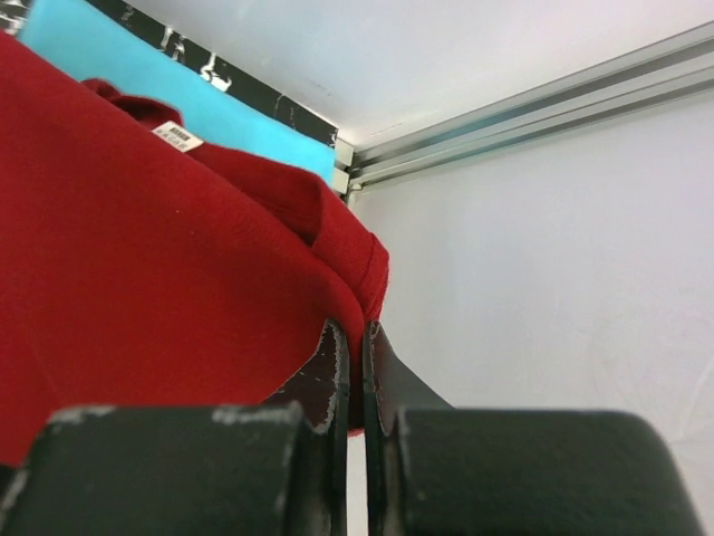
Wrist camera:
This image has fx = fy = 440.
How long would a straight line from the surface at (650, 108) to the surface at (610, 123) be? In millimetres, please. Format: JSON -> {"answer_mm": 23}
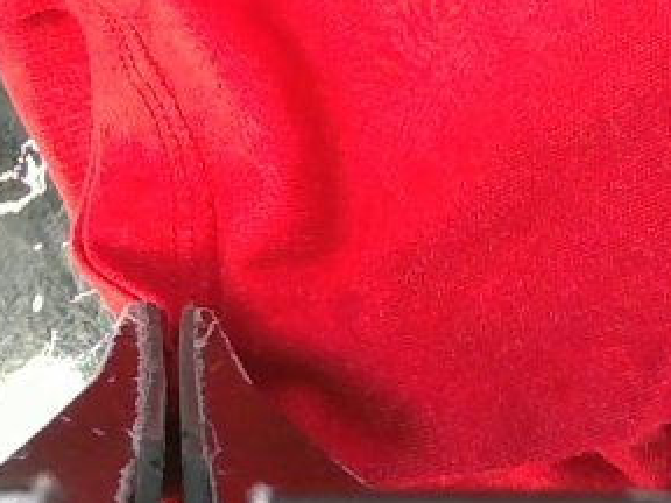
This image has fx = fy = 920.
How long would a straight line from the surface at (101, 348) to the surface at (520, 124) be? In millimetres, please. Format: JSON -> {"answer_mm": 122}
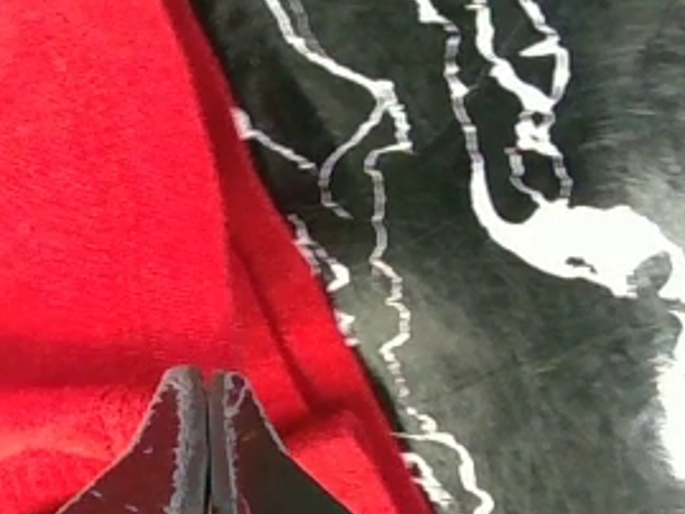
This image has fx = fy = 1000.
How long would a straight line from the surface at (29, 255) to the surface at (604, 288) be? In millimetres, please. Format: JSON -> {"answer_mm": 109}
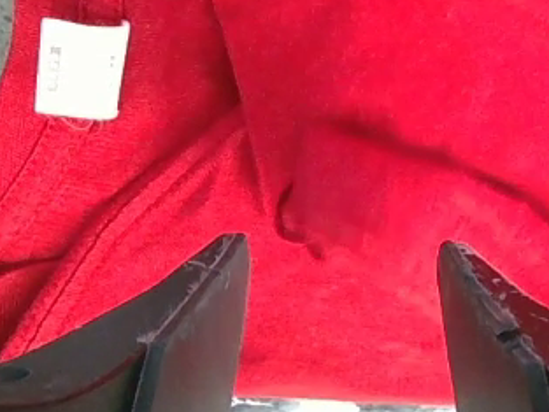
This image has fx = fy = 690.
How long would a straight line from the surface at (362, 104) to the surface at (314, 63) be? In millimetres, please. Format: JSON -> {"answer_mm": 20}
